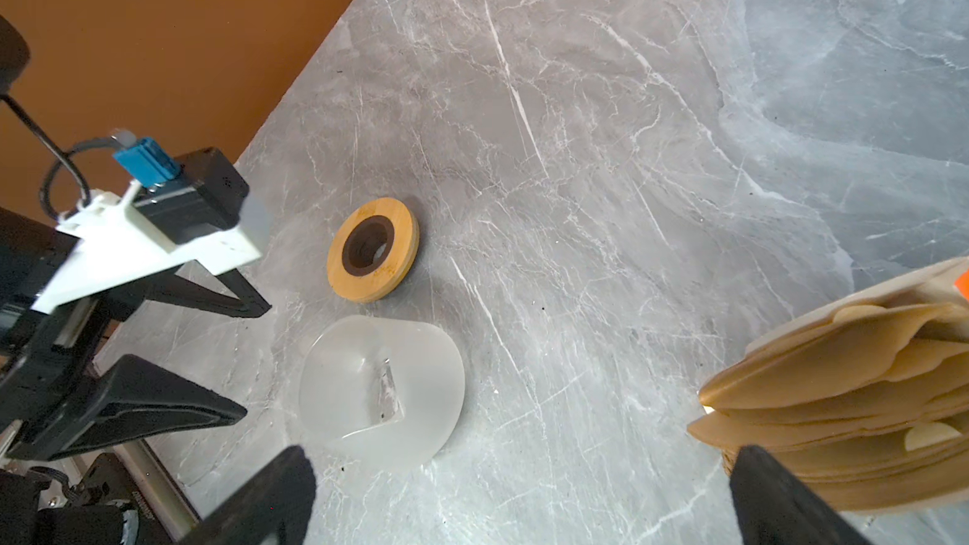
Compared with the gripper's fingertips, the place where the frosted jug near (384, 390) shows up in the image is higher.
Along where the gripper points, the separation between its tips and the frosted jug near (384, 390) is 7.7 inches.
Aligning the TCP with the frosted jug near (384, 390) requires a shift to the left.
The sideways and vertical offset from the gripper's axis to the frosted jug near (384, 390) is 4.6 inches left and 7.2 inches down.
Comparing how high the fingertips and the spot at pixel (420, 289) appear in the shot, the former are lower.
